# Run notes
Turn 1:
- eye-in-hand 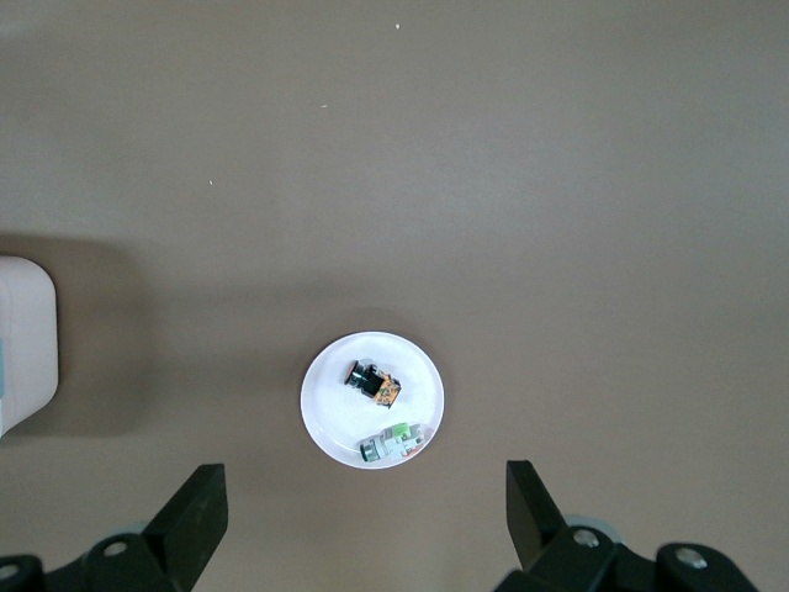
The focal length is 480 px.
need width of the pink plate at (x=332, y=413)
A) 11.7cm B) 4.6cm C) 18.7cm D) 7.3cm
C)

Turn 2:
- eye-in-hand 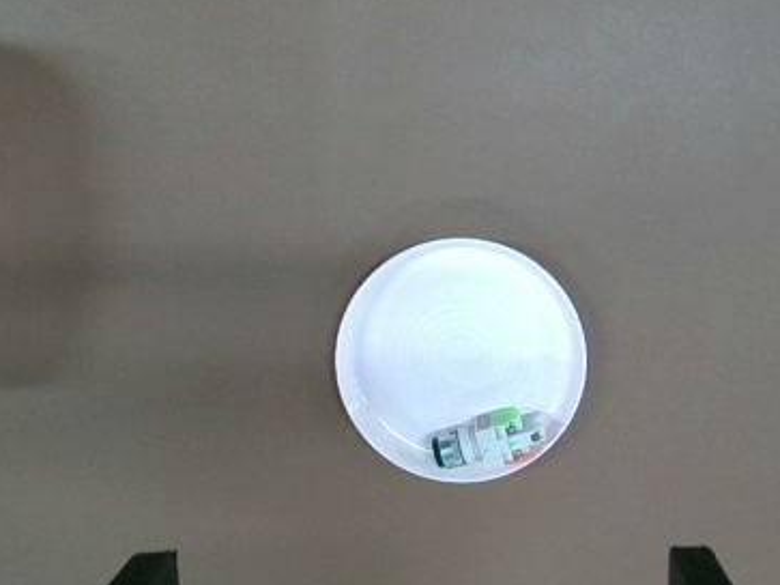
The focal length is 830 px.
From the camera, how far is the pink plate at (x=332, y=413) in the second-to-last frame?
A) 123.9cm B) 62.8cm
B)

